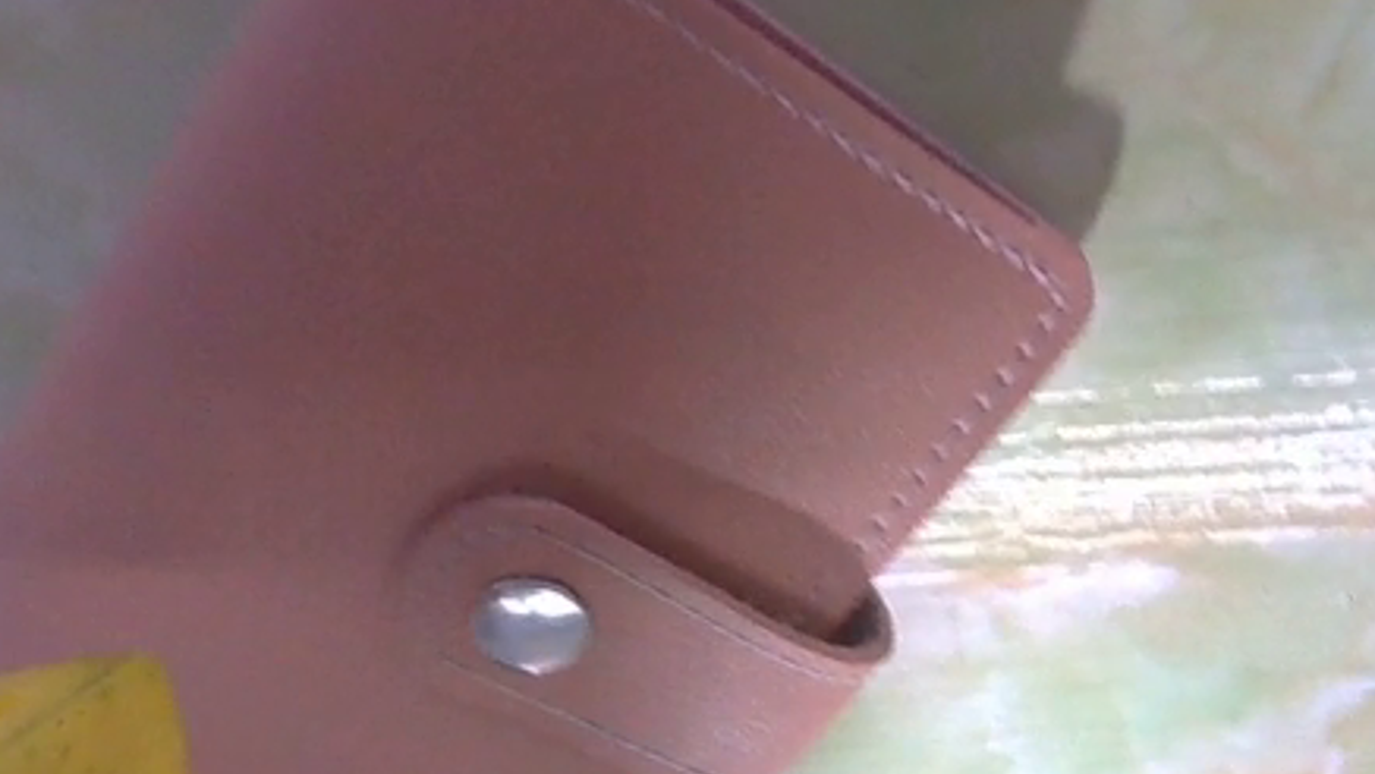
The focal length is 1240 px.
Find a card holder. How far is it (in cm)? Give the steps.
Position in the image: (508, 394)
Opposite edges: (128, 237), (868, 672)
Span in the image = √((868 - 128)² + (672 - 237)²) = 858 px
Physical span ≈ 6.8 cm
Distance = focal length × physical span / span in the image = 1240 × 6.8 / 858 = 9.8 cm
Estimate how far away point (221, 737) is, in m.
0.104
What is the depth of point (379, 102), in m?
0.086
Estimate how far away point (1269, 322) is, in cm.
12.5
